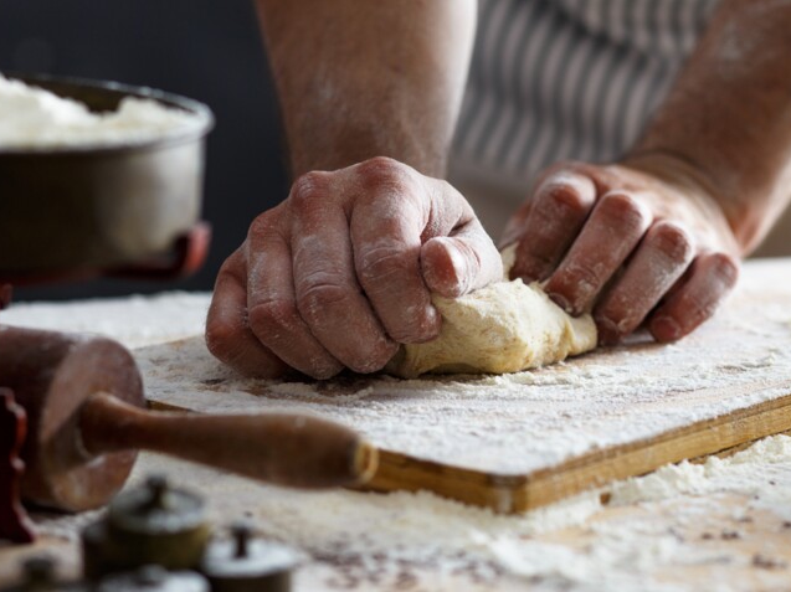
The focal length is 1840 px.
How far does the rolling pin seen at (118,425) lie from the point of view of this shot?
About 72.1 cm.

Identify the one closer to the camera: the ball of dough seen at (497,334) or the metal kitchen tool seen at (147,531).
Going with the metal kitchen tool.

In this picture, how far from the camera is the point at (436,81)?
Maybe 111.0 cm.

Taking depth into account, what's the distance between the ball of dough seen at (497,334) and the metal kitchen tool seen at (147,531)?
Roughly 29.4 cm.

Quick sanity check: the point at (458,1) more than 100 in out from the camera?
no

